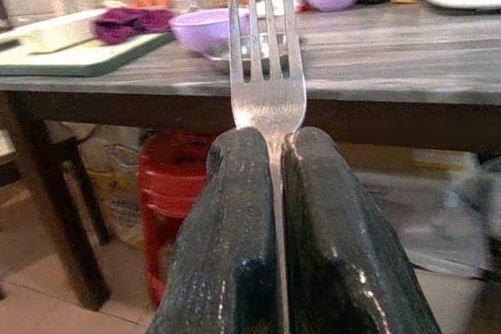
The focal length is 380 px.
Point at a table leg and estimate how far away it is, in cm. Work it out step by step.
Location: (41, 171)
Edge pixels: (36, 203), (68, 190)
Apparent size = √((68 - 36)² + (203 - 190)²) = 35 px
Actual size ≈ 7.7 cm
Distance from the camera = focal length × actual size / apparent size = 380 × 7.7 / 35 = 83.6 cm
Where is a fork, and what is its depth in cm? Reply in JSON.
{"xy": [267, 103], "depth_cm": 11.7}
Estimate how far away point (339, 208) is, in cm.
6.4
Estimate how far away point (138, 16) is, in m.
0.809
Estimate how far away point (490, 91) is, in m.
0.414
